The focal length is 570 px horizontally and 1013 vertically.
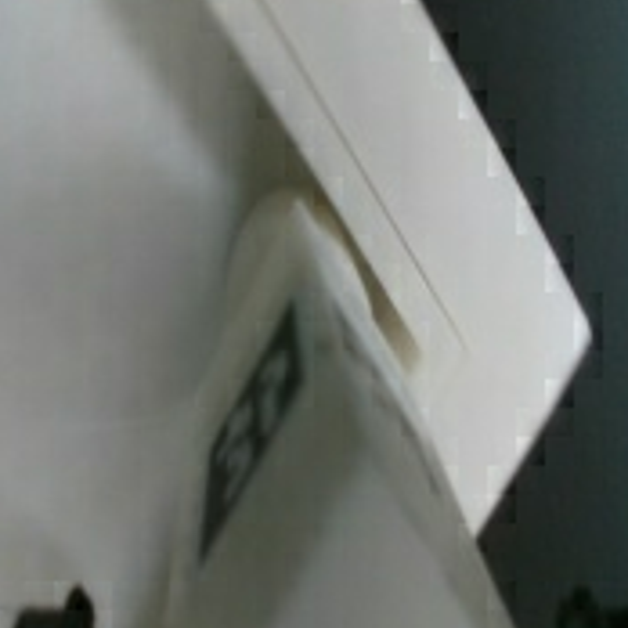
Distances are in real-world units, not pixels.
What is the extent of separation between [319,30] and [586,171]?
81mm

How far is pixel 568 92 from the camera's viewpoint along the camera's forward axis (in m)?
0.147

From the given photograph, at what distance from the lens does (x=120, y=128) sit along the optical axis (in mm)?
134

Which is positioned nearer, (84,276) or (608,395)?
(84,276)

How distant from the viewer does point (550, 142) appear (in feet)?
0.486

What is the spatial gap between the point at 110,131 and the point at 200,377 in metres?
0.040

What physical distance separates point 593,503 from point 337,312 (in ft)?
0.394

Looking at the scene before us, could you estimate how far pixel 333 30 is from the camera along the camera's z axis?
0.109m

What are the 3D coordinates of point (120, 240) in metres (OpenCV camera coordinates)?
(-0.047, -0.010, 0.138)

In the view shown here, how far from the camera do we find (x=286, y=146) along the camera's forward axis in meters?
0.139

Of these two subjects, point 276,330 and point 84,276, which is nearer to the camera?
point 276,330

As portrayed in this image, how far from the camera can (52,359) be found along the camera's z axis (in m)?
0.140

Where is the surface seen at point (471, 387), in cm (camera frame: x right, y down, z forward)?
(3.4, 0.9, 12.4)

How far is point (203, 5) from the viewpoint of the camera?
0.431 ft

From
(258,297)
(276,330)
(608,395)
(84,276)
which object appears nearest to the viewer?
(276,330)

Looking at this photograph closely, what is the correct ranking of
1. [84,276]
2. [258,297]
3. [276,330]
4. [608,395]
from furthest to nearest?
1. [608,395]
2. [84,276]
3. [258,297]
4. [276,330]

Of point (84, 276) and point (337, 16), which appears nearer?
point (337, 16)

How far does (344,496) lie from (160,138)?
9.9 centimetres

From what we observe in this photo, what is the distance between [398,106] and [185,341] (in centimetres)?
6.4

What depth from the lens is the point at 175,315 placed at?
14.2 centimetres

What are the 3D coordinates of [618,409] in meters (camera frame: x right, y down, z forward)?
(0.085, 0.015, 0.163)

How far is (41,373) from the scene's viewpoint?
0.462ft
